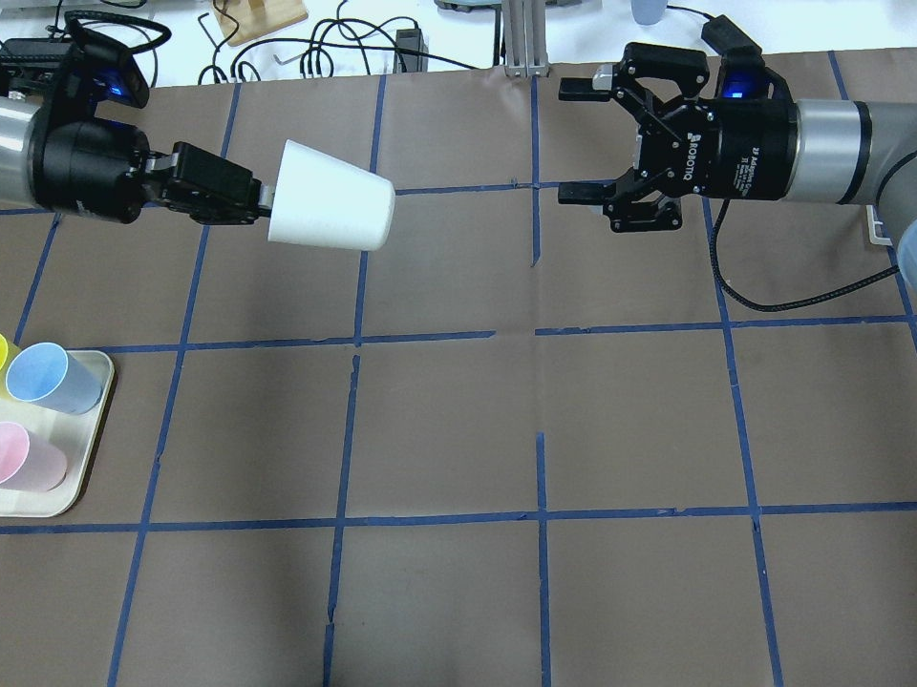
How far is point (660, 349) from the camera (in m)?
0.86
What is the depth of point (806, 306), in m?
0.86
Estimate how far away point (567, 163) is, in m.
0.99
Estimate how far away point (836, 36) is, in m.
1.17
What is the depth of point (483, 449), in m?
0.82
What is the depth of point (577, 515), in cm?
78.1
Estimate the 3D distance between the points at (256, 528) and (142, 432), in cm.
21.0
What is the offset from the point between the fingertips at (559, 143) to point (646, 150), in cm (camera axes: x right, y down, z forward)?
6.5, 1.0, -1.6
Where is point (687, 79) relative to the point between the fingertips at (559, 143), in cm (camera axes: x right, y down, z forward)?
8.5, -2.6, -6.2
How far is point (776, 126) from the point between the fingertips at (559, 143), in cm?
15.9
